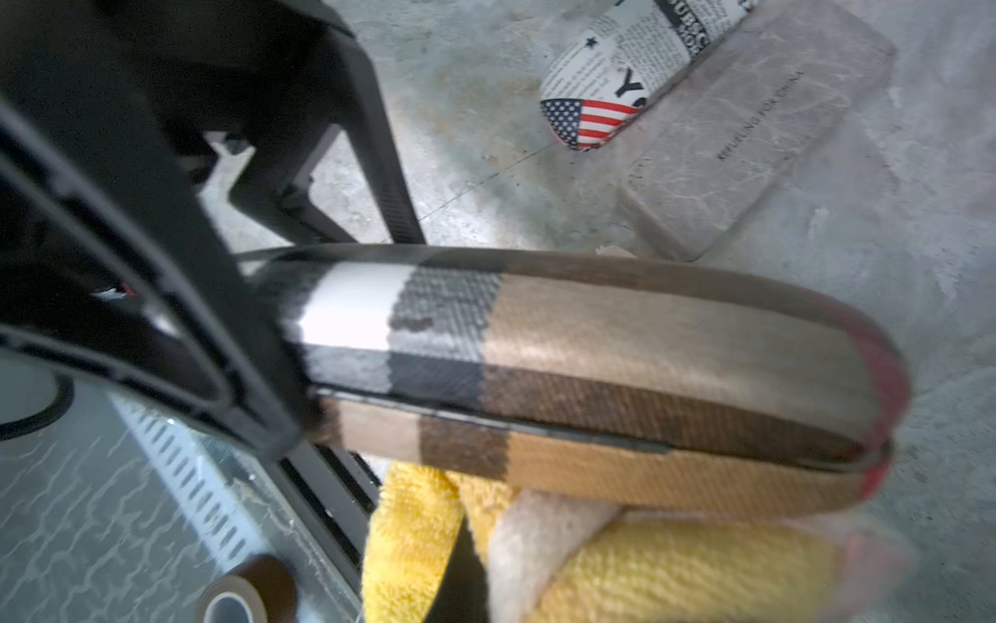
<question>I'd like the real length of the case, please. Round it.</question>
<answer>0.10 m</answer>
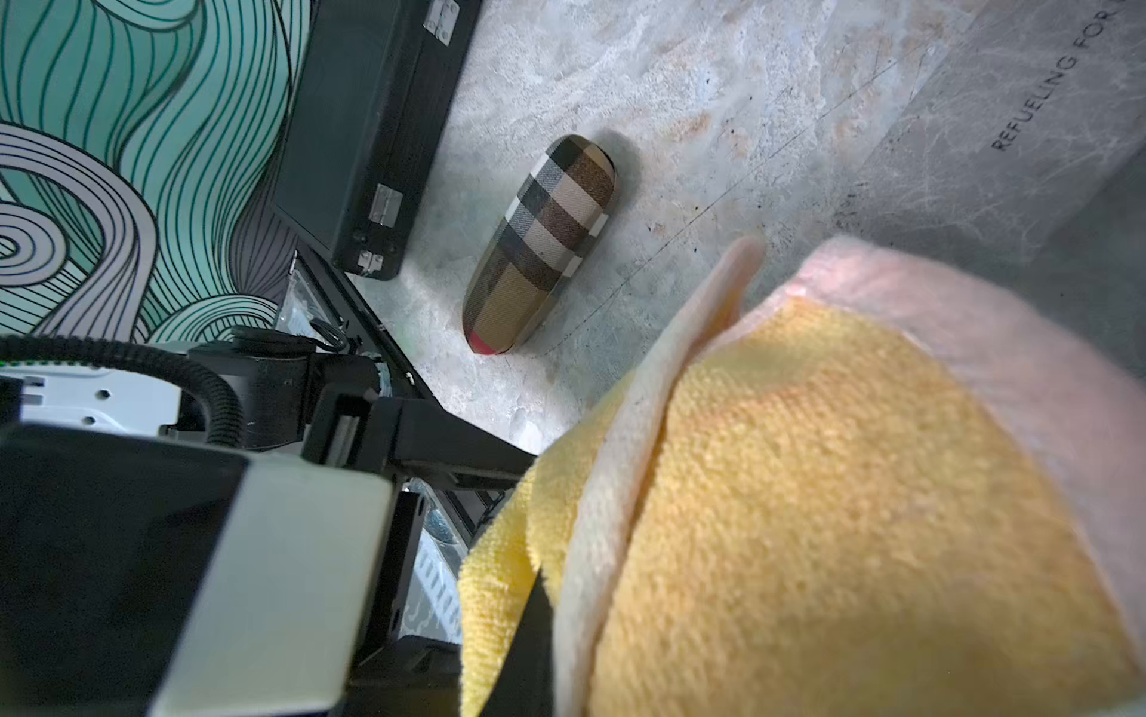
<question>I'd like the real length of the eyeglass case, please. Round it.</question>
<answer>0.16 m</answer>
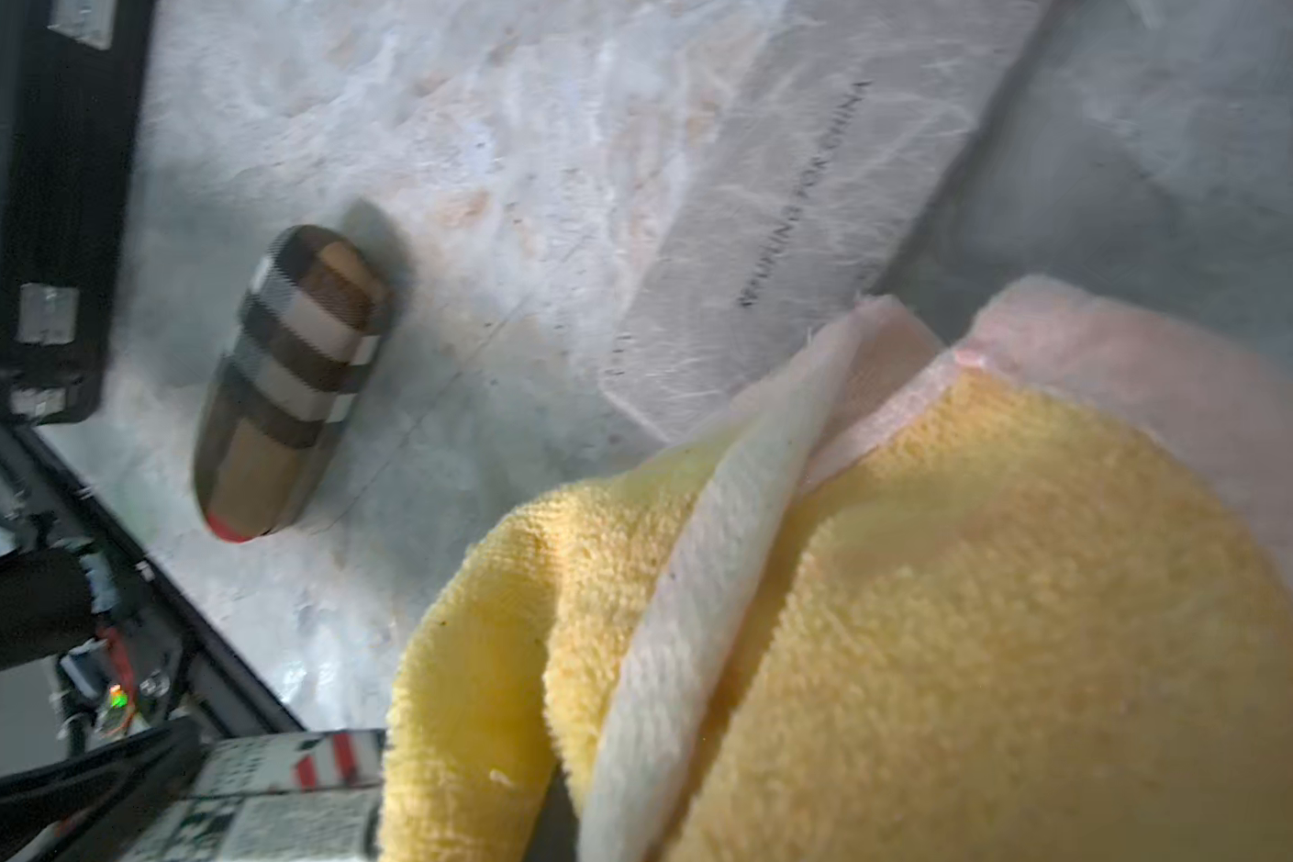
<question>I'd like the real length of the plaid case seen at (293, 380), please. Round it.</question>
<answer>0.16 m</answer>
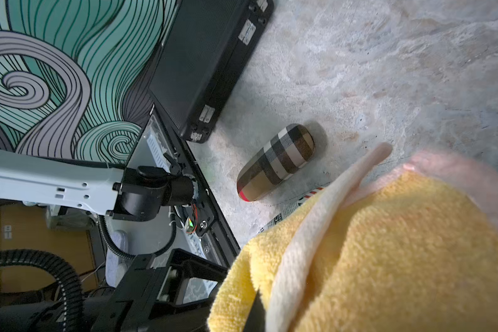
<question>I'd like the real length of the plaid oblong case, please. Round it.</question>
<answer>0.16 m</answer>
